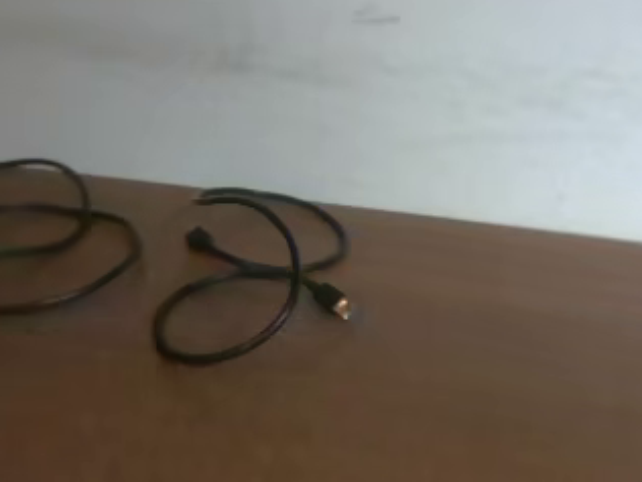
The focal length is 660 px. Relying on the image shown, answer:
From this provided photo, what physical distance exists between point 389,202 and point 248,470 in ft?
1.165

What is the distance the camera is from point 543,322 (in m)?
0.471

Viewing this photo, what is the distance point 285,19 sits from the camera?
0.575 meters

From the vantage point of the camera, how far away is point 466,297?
49.6 centimetres

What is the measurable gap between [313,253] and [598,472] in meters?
0.276

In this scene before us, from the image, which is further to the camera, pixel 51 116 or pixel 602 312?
pixel 51 116

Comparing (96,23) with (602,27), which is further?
(96,23)

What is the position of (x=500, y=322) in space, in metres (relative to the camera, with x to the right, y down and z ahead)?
(0.129, 0.059, 0.470)

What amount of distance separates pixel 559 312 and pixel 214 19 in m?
0.377

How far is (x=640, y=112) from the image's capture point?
1.854 ft

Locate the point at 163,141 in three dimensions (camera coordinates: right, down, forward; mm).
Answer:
(-151, -95, 640)

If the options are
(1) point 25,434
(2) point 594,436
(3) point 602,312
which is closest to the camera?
(1) point 25,434

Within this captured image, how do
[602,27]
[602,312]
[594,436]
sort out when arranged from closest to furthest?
[594,436] → [602,312] → [602,27]

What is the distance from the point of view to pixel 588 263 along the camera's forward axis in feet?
1.847

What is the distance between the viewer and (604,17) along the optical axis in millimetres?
539

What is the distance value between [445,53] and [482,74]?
0.118ft

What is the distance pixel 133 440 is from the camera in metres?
0.338

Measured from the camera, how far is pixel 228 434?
0.348m

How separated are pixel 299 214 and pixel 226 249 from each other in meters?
0.094

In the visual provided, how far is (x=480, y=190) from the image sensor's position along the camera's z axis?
613 mm

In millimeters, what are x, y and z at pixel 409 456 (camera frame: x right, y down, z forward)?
(47, 114, 344)

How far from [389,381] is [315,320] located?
0.076 meters

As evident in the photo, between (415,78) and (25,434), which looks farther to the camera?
(415,78)
